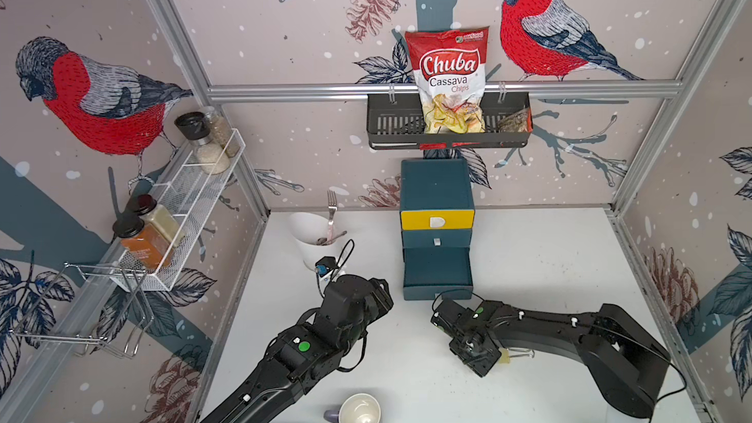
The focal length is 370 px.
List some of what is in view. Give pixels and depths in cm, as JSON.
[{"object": "yellow top drawer", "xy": [439, 219], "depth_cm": 94.4}, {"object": "teal middle drawer", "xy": [440, 237], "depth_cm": 100.2}, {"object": "white spice jar black lid", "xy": [195, 126], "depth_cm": 78.6}, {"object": "orange spice jar", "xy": [145, 244], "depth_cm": 64.9}, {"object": "white and purple mug", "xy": [359, 415], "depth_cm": 81.7}, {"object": "clear spice jar", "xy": [221, 129], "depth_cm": 86.3}]
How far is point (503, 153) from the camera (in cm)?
115.8
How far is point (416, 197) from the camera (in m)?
0.95
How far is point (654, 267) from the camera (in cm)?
109.6
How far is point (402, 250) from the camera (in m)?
1.04
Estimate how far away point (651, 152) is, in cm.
108.4
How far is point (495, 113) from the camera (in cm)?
95.6
